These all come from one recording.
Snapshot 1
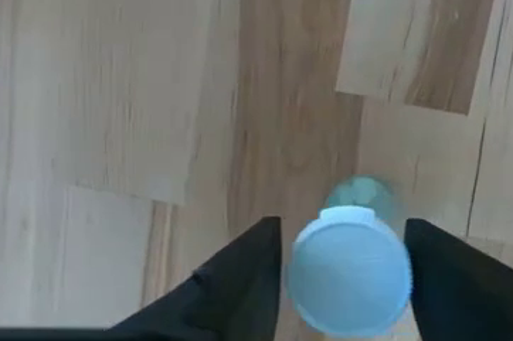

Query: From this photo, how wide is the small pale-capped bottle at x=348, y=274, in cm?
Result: 2.5 cm
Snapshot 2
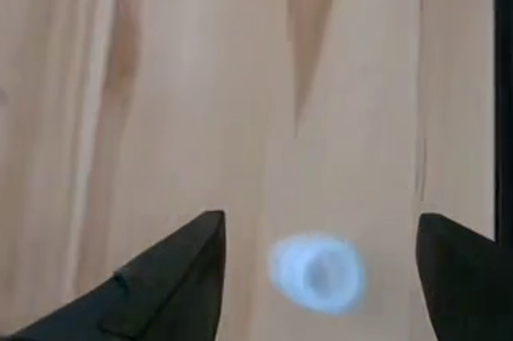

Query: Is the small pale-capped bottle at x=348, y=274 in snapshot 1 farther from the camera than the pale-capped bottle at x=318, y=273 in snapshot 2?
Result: no
